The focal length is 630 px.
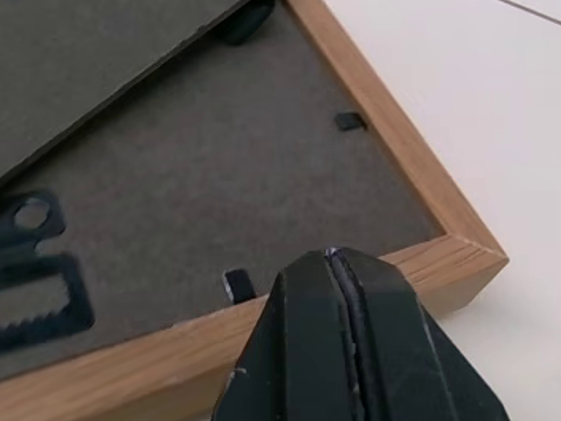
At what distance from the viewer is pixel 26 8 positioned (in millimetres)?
135

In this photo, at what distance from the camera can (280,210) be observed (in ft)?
0.41

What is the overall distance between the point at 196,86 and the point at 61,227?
4.6cm

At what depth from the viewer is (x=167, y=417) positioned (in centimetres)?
10.5

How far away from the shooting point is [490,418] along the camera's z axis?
6.4cm

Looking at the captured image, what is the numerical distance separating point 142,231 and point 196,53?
0.05 m

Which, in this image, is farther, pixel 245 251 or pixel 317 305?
pixel 245 251

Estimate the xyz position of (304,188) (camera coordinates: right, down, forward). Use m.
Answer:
(0.005, -0.005, 0.131)

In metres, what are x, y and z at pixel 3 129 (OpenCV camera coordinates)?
(-0.053, -0.015, 0.118)

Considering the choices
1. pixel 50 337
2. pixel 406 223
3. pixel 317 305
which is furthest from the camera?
pixel 406 223

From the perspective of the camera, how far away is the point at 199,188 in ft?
0.41

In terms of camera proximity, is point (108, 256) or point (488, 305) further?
point (488, 305)

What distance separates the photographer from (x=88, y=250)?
0.11 metres

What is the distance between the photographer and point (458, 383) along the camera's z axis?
2.63 inches

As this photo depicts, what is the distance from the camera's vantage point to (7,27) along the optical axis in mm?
131

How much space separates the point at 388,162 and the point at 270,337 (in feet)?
0.25

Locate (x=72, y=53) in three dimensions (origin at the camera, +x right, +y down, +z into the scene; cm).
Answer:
(-4.4, -3.3, 13.1)

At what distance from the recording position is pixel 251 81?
14.7 centimetres

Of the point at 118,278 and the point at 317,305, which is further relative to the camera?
the point at 118,278

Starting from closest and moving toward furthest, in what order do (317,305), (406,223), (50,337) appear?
1. (317,305)
2. (50,337)
3. (406,223)

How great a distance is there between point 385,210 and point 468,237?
0.02m
